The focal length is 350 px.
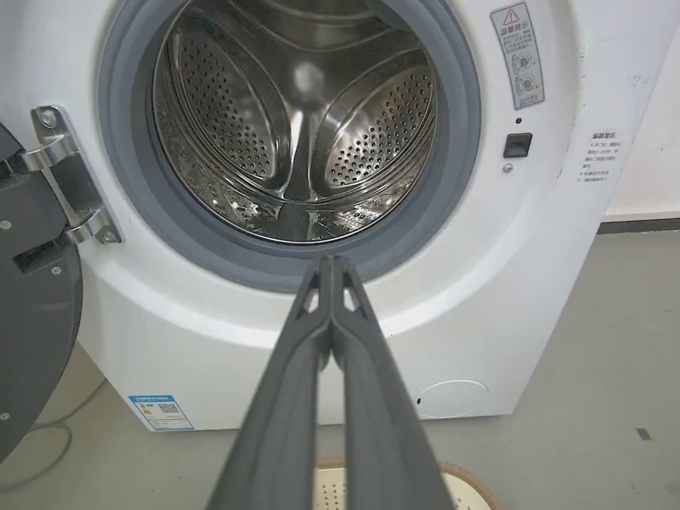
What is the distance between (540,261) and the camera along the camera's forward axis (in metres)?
0.372

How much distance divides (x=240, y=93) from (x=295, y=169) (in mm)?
175

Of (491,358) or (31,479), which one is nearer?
(491,358)

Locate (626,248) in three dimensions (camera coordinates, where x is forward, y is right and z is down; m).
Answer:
(0.933, 0.787, -0.016)

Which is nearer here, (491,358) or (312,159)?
(491,358)

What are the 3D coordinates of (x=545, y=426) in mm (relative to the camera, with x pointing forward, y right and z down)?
(581, 346, 290)

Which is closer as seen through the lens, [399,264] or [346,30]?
[399,264]

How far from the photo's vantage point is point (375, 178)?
2.365 ft

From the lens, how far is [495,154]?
320mm

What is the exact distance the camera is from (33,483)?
561 mm

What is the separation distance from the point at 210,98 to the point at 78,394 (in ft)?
2.122

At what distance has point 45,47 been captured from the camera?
25.8 centimetres

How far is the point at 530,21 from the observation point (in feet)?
0.836

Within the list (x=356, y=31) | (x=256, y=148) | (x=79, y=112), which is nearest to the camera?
(x=79, y=112)

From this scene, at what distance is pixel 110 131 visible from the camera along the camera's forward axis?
299 millimetres

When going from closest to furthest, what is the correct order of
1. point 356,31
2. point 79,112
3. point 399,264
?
1. point 79,112
2. point 399,264
3. point 356,31

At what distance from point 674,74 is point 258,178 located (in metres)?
0.960

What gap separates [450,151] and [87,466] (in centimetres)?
75.1

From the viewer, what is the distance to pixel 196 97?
609 millimetres

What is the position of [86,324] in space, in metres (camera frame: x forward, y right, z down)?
(0.421, -0.312, 0.086)

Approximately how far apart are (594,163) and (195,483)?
2.261 ft

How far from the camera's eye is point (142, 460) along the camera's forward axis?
0.585 m

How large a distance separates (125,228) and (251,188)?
0.375m
